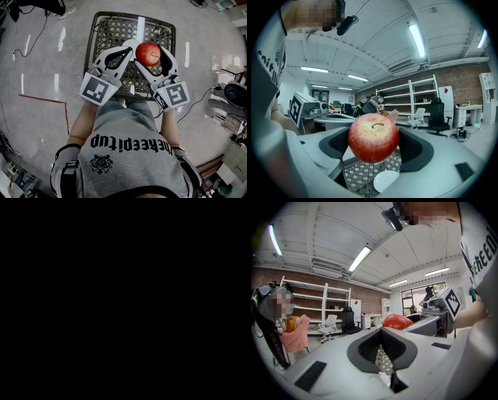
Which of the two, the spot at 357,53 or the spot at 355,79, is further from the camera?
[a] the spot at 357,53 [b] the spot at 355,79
[b] the spot at 355,79
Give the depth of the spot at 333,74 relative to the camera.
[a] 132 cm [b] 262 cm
[b] 262 cm
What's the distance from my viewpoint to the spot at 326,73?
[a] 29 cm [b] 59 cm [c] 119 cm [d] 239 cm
[d] 239 cm
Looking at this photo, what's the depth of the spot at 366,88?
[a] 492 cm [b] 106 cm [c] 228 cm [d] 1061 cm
[a] 492 cm
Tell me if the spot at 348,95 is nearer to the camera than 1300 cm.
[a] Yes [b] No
[a] Yes
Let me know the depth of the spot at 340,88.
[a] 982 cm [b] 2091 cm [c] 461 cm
[c] 461 cm
